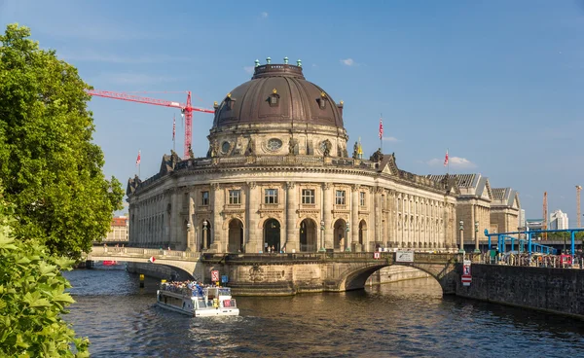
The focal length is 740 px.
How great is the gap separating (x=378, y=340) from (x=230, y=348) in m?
11.0

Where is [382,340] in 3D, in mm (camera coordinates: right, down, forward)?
(6572, 11758, 53719)

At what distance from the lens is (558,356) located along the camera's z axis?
155ft

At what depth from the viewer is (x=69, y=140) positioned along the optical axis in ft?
142

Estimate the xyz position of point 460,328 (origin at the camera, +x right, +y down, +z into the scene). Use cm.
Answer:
(1356, 1200, 5909)

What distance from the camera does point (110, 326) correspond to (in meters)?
59.8

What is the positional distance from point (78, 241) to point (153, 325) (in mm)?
21088

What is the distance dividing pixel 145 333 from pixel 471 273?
38475mm

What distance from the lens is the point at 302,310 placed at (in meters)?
69.7

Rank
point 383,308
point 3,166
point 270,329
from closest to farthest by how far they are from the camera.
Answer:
point 3,166, point 270,329, point 383,308

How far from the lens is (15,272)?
1830 cm

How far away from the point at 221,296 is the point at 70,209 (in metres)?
27.9

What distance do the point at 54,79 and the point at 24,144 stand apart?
7.95 m

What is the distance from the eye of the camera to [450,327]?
59688mm

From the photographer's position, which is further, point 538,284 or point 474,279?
point 474,279

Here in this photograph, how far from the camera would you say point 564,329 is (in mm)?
56312

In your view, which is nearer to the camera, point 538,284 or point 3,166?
point 3,166

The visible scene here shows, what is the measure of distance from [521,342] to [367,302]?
2759 centimetres

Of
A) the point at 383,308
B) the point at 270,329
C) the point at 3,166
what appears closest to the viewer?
the point at 3,166

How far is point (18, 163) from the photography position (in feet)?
126

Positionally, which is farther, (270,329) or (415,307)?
(415,307)

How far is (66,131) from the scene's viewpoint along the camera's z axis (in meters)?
43.2

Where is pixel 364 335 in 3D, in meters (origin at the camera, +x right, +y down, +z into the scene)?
(5.48, 11.81, 55.62)
